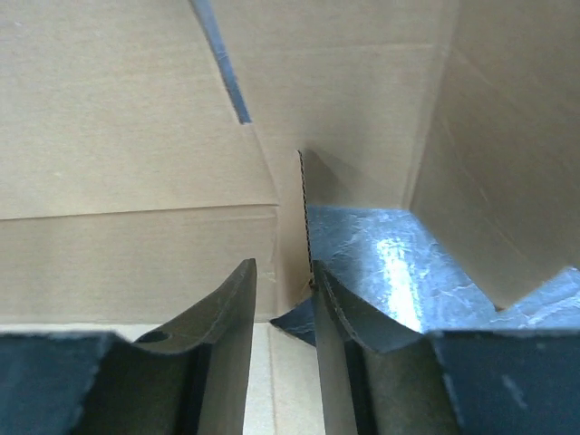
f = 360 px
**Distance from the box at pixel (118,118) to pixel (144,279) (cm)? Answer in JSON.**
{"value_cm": 9.6}

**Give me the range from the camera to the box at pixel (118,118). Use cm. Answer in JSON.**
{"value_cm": 13.0}

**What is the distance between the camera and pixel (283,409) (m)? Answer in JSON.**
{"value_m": 0.184}

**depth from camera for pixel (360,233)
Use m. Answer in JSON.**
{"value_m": 0.180}

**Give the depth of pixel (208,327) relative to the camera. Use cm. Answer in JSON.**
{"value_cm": 8.0}

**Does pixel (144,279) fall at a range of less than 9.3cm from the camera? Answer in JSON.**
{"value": false}

